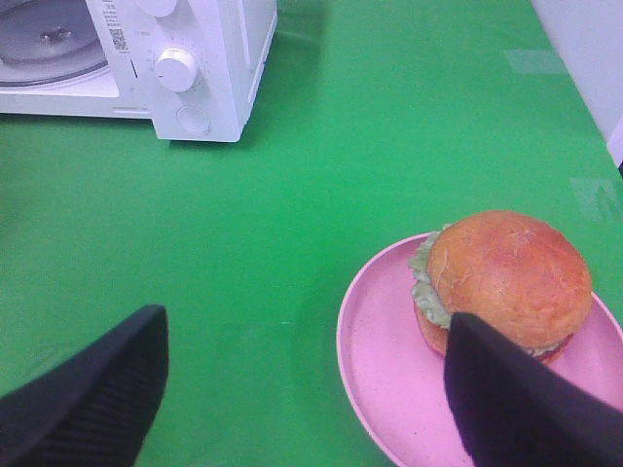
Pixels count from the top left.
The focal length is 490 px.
[INFO] the white knob seen at 176,65 lateral side vs the fingertips: Left
[INFO] wrist-cam gripper alignment to the pink plate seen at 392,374: 6.4 cm right, 16.6 cm down
[INFO] the round button seen at 193,119 fingertip range: 42.0 cm
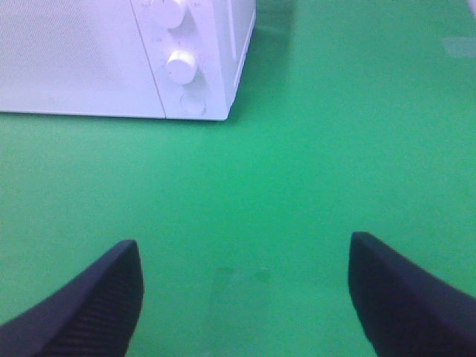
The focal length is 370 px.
[INFO] the round button seen at 181,66 lateral side vs the fingertips: Left
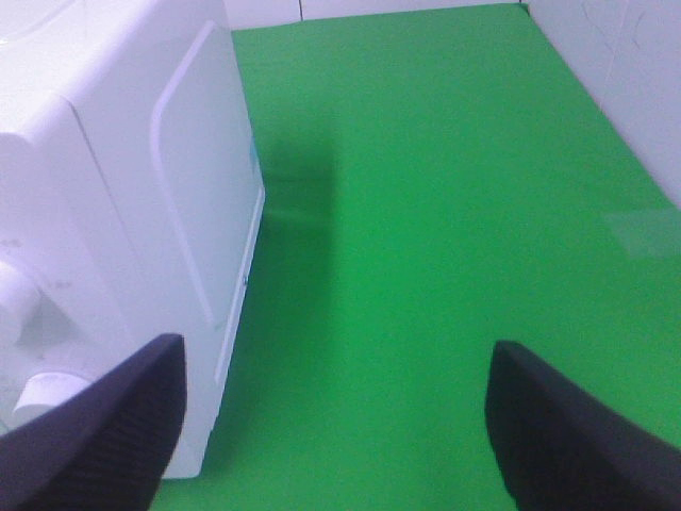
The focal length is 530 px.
[INFO] the white knob seen at 19,295 lateral side vs the fingertips: Left
